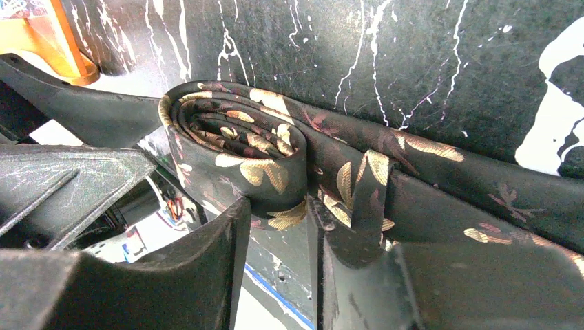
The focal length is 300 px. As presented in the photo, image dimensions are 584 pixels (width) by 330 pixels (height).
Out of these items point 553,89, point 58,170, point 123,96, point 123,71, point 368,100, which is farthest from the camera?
point 123,71

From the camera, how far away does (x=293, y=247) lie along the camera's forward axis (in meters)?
0.227

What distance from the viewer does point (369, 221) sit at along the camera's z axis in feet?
0.407

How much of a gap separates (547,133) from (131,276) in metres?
0.110

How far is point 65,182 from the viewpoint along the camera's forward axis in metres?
0.145

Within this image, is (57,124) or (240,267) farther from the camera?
(57,124)

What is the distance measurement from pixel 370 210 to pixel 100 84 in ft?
1.295

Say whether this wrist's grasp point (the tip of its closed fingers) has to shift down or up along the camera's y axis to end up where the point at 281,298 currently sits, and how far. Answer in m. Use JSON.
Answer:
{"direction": "down", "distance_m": 0.114}

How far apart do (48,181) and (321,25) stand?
14.8 cm

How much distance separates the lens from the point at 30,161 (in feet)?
0.455

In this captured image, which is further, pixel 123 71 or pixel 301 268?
pixel 123 71

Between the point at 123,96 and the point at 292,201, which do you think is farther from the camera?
the point at 123,96

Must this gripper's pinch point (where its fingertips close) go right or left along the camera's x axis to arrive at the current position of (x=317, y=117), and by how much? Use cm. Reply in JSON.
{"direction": "right", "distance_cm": 2.0}

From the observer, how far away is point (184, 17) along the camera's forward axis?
0.595ft

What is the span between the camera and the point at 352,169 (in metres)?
0.130

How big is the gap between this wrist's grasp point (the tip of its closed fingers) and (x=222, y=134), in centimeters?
5.0

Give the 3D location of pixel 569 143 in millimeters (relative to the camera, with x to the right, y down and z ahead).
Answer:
(79, -7, 84)

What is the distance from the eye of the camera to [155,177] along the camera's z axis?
1.214 feet

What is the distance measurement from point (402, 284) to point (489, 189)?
0.252 feet

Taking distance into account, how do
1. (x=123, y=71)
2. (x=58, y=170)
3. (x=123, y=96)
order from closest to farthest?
(x=58, y=170) < (x=123, y=96) < (x=123, y=71)

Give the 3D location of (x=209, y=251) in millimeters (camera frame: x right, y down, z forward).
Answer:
(-23, 23, 82)

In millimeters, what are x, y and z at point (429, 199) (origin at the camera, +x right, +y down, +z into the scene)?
(50, 11, 109)

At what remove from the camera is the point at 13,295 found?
0.031 m

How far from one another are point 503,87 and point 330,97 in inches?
2.58

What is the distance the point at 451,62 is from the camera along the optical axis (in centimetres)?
9.5

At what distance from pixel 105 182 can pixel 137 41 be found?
147mm

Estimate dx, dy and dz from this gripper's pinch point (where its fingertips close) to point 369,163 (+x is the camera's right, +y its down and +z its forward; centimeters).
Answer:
(3.8, -1.9, -3.1)
